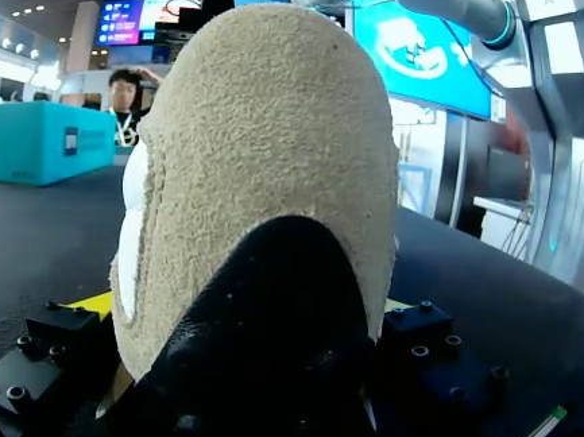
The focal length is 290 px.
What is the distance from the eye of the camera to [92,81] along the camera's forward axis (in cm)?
428.4

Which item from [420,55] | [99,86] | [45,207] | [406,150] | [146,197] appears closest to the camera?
[146,197]

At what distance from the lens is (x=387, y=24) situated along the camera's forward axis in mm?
1355

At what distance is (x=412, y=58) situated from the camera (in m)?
1.407

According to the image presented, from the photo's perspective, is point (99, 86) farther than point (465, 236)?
Yes

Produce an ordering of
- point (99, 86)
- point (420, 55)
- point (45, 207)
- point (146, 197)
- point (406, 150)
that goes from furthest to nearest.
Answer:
point (99, 86) > point (406, 150) > point (420, 55) > point (45, 207) > point (146, 197)

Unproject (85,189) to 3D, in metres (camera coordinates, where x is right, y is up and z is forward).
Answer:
(-0.315, 0.037, 0.356)

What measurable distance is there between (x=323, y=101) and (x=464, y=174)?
209.2 cm

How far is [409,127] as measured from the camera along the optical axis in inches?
137.58

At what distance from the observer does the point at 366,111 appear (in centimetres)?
6.4

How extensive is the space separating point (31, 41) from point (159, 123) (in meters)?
8.075

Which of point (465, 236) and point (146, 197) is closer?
point (146, 197)

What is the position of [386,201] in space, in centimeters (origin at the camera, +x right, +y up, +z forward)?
(2.3, 0.4, 6.6)

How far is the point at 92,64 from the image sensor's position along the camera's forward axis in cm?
459.4

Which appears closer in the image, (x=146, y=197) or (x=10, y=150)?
(x=146, y=197)

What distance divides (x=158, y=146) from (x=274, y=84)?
2.9 cm

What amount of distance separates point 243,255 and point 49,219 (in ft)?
0.945

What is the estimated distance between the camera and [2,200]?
0.224 m

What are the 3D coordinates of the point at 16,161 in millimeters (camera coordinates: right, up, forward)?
(-436, 78, 291)

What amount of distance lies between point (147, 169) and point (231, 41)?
3.6 centimetres

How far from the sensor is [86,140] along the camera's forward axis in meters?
0.461

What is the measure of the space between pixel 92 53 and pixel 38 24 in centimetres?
189.6

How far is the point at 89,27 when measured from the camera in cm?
431.9
